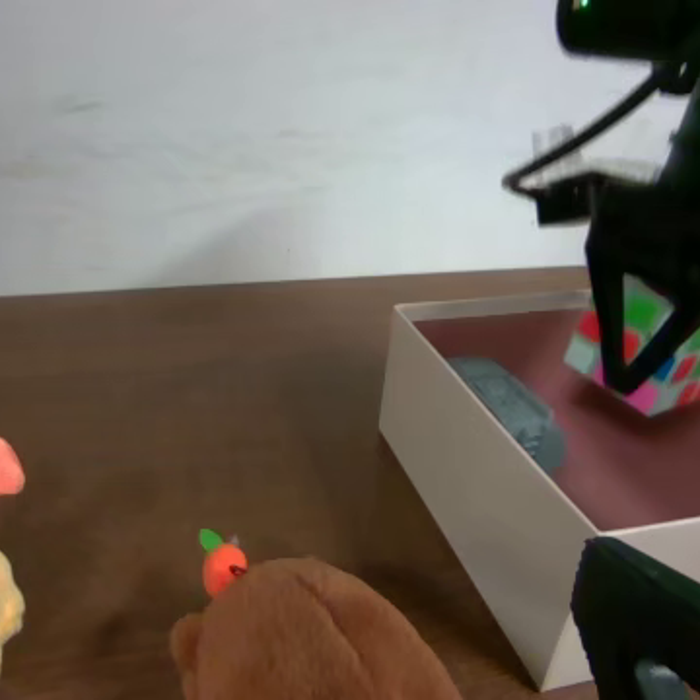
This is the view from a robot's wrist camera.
(1) how far is the brown plush at pixel column 300, row 632 off the gripper centerline, left or right? Roughly is fine.
Solution: Right: 6mm
(2) In the tool frame, what's the up-or-down component of the offset to the brown plush at pixel column 300, row 632 from the tool axis?
1: up: 87mm 2: down: 87mm
Solution: 2: down: 87mm
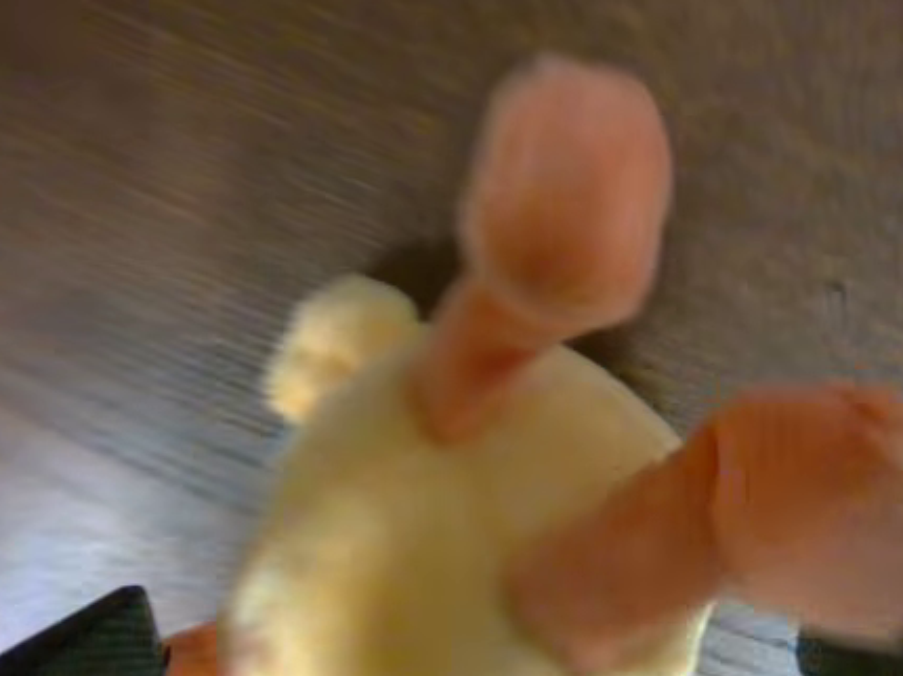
(3) how far is the orange-footed yellow duck at pixel column 423, row 567 off the gripper centerline, left or right? Roughly is fine.
Solution: Left: 7mm
(4) In the tool frame, what's the up-or-down component of the offset to the orange-footed yellow duck at pixel column 423, row 567 from the tool axis? Roughly is fine.
Solution: Up: 12mm
